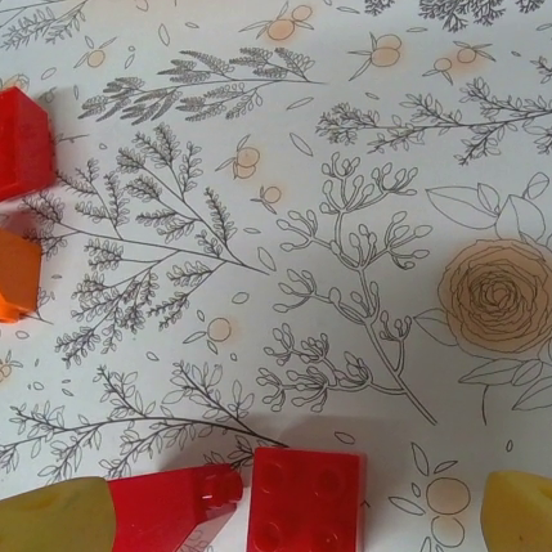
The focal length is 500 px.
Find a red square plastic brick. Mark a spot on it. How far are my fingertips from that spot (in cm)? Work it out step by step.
Where the fingertips would meet: at (298, 498), depth ≈ 9.3 cm
Red square plastic brick: at (306, 493), depth ≈ 14.2 cm
Ahead = object depth − fingertip depth = 14.2 − 9.3 = 4.9 cm
Right of the fingertips ≈ 0.3 cm
Down from the fingertips ≈ 1.7 cm
Total distance = √(ahead² + right² + down²) = √(4.9² + 0.3² + 1.7²) = 5.2 cm
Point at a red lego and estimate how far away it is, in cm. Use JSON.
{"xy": [3, 146], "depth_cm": 20.4}
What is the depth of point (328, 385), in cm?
16.9
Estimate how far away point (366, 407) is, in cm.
16.4
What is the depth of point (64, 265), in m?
0.208
